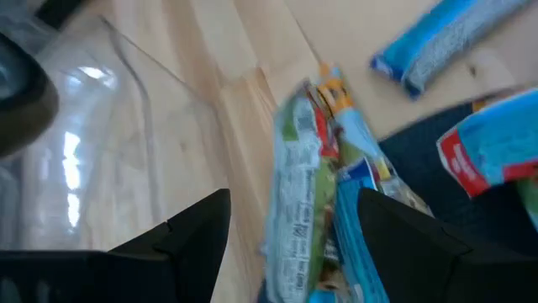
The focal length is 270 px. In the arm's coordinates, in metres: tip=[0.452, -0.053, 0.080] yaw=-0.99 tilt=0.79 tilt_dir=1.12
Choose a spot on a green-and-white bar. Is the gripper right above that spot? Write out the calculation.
Green-and-white bar: pixel (296, 168)
Where the gripper would land: (318, 208)
Error right in the picture ~ -0.011 m
Error up in the picture ~ 0.022 m
Picture right, in the arm's axes = (cos(yaw), sin(yaw)) = (cos(-0.99), sin(-0.99)) = (0.549, -0.836)
Picture up, in the arm's axes = (-sin(yaw), cos(yaw)) = (0.836, 0.549)
Move = error right * picture right + error up * picture up = -0.011 * (0.549, -0.836) + 0.022 * (0.836, 0.549) = (0.012, 0.021) m
New position = tip + move = (0.452, -0.053) + (0.012, 0.021) = (0.464, -0.032) m
Distance to move = sqrt(0.012**2 + 0.021**2) = 0.024 m
Lined up (within 0.02 m)? 0.024 >= 0.02, so no
